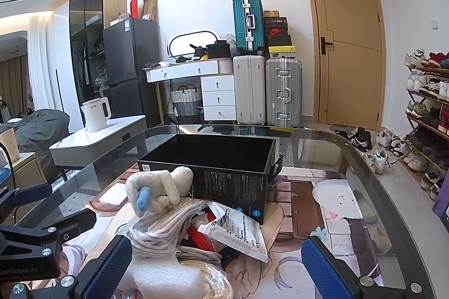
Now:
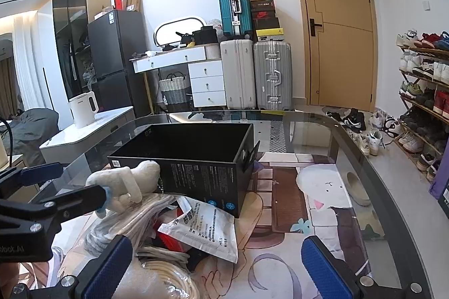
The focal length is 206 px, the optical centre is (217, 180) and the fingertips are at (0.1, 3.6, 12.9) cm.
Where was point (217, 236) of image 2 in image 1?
[249, 238]
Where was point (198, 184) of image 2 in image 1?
[228, 192]
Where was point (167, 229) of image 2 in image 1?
[206, 230]
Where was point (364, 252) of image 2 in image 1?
[374, 257]
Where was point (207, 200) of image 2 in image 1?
[235, 207]
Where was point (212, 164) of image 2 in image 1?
[244, 174]
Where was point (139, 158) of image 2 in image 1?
[172, 164]
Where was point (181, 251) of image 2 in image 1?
[215, 251]
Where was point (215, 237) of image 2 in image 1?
[247, 239]
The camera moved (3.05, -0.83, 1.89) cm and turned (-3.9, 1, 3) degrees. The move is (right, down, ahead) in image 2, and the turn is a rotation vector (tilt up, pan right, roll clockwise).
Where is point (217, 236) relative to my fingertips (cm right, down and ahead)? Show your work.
Match in image 1: (249, 238)
Lens distortion: small
Without the rotation = (249, 238) rotated by (3.9, -1, -3) degrees = (247, 221)
Shift in x = 247 − 217 = 30 px
Pixels from centre = 247 − 217 = 30 px
Depth = (focal length × move right − pixels from centre × move ahead) / shift = (206 × 3.05 − 30 × 1.89) / 30 = (628.3 − 56.7) / 30 = 571.6 / 30 = 19.1 cm
Right of the camera = (x − centre x) × depth / focal length = (217 − 217) × 19.1 / 206 = 0.0 cm
Down from the camera = (y − centre y) × depth / focal length = (236 − 180) × 19.1 / 206 = 5.2 cm
From the fingertips = (right, down, depth) − fingertips = (0.0, 5.2, 19.1) − (0.1, 3.6, 12.9) = (-0.1, 1.6, 6.2) cm
Between the fingers? no
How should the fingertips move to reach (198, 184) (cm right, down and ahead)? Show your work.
Match in image 1: (228, 192)
Lens distortion: small
Without the rotation = (228, 192) rotated by (3.9, -1, -3) degrees = (225, 177)
Shift in x = 225 − 198 = 27 px
Pixels from centre = 225 − 217 = 8 px
Depth = (focal length × move right − pixels from centre × move ahead) / shift = (206 × 3.05 − 8 × 1.89) / 27 = (628.3 − 15.12) / 27 = 613.18 / 27 = 22.7 cm
Right of the camera = (x − centre x) × depth / focal length = (198 − 217) × 22.7 / 206 = -2.1 cm
Down from the camera = (y − centre y) × depth / focal length = (184 − 180) × 22.7 / 206 = 0.4 cm
From the fingertips = (right, down, depth) − fingertips = (-2.1, 0.4, 22.7) − (0.1, 3.6, 12.9) = (-2.2, -3.2, 9.8) cm
Between the fingers? no
